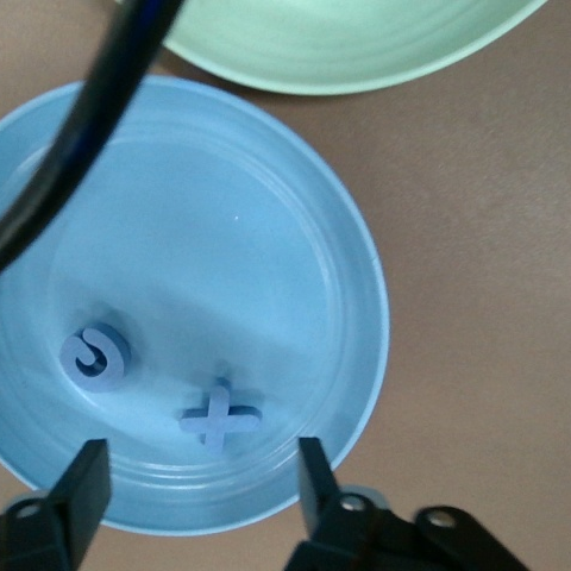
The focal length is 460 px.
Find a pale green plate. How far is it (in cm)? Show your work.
Position in the image: (287, 46)
Endpoints: (169, 47), (479, 47)
Span in the image = 479 - 169 = 310 px
True span ~ 10.8 cm
Depth = focal length * true span / span in the image = 460 * 10.8 / 310 = 16.0 cm
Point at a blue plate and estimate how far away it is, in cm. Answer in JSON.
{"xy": [211, 238], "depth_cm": 20.5}
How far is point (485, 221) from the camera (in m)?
0.189
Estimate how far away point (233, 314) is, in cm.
21.3
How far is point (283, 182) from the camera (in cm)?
19.2
